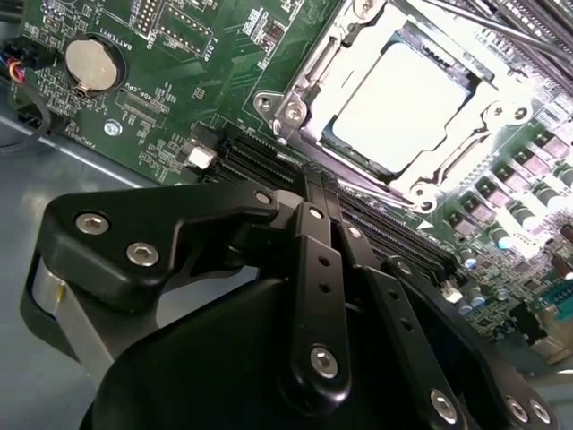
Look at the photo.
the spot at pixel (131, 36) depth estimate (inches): 5.5
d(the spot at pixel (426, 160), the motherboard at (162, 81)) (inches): 4.7
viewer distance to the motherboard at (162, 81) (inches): 5.8
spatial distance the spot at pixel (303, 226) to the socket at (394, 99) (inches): 2.8
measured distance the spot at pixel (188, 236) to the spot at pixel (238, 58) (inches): 3.4
